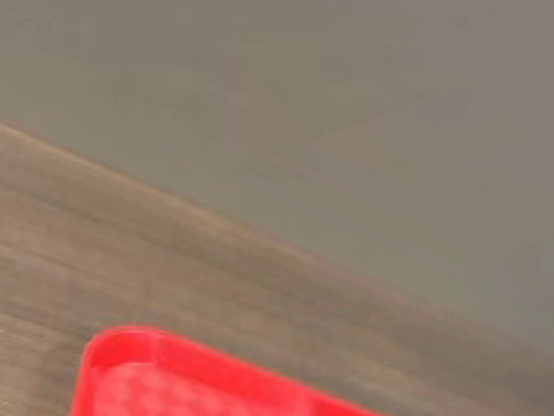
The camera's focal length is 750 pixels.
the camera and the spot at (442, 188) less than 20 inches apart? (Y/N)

N.

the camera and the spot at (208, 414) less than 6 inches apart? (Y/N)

N.

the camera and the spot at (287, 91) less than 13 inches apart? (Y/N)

N.

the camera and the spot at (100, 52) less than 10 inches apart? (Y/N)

N.

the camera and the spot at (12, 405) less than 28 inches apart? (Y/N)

Y.

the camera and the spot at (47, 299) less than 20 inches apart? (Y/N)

Y.

